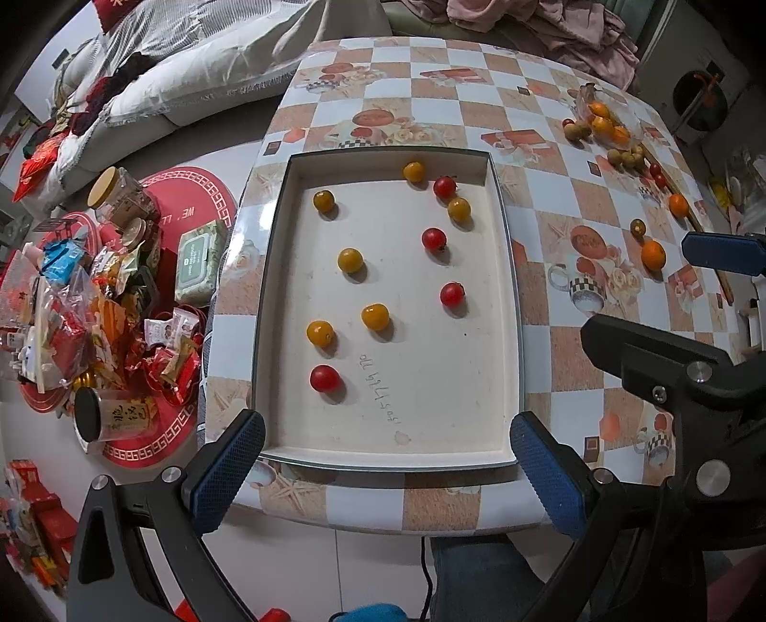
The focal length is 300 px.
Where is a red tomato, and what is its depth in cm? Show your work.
Position in the image: (323, 379)
Edges: (309, 378), (340, 378)
Size in the image = 340 - 309 = 31 px
True size ~ 2.4 cm
Distance from the camera = focal length * true size / size in the image = 300 * 2.4 / 31 = 23.2 cm
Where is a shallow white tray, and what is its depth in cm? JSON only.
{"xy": [445, 400], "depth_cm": 23.3}
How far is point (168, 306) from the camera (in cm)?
43.1
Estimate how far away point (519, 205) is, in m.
0.273
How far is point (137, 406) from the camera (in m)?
0.390
